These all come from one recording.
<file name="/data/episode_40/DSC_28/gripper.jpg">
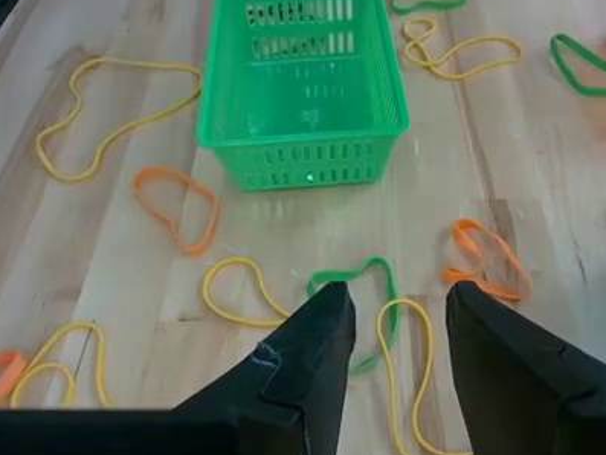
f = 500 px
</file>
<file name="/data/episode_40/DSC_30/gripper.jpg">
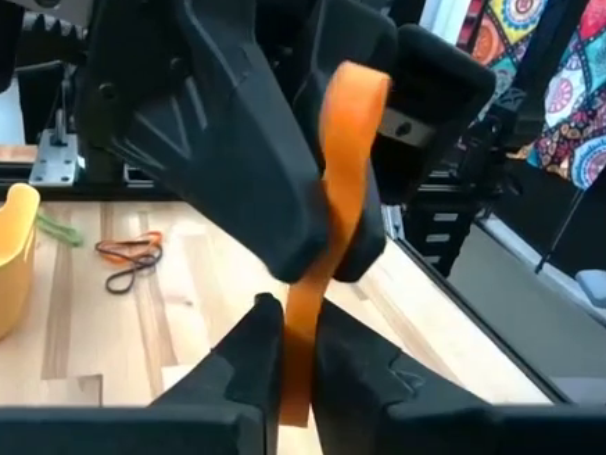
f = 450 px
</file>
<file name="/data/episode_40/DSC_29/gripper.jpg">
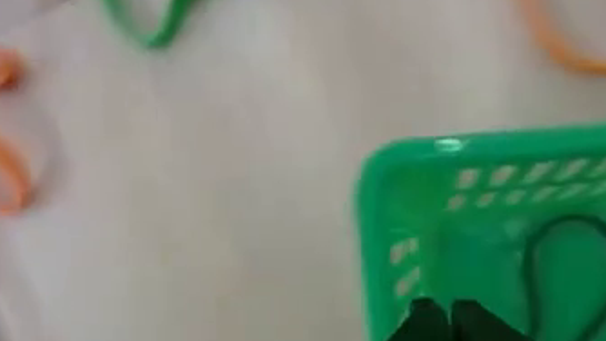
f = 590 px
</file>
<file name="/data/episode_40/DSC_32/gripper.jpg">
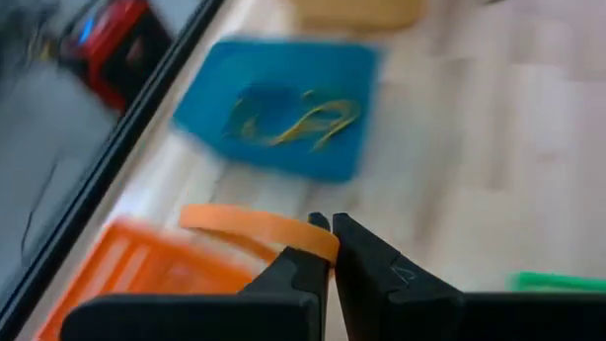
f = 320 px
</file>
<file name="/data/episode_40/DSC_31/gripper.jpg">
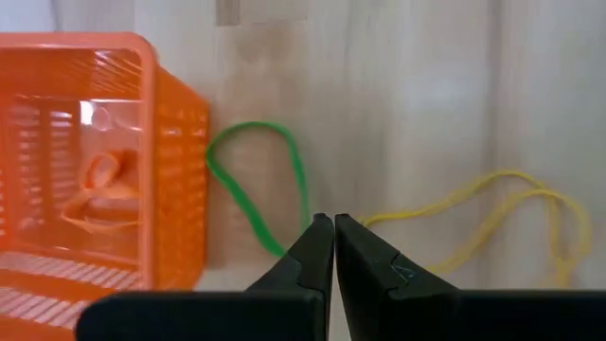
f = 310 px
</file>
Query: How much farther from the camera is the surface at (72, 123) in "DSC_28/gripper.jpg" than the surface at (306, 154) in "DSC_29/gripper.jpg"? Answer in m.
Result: 0.203 meters
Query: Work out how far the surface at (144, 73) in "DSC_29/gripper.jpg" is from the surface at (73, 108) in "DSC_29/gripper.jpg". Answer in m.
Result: ~0.021 meters
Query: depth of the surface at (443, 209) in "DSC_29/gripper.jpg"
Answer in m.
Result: ~0.146 meters
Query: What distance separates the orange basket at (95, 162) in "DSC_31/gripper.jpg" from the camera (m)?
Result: ~0.153 meters
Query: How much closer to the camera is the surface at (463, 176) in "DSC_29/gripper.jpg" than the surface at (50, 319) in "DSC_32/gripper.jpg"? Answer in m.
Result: 0.123 meters
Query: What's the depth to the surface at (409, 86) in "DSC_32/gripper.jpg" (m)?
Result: ~0.350 meters
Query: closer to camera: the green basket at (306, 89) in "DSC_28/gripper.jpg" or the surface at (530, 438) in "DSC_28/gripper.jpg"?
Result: the surface at (530, 438) in "DSC_28/gripper.jpg"
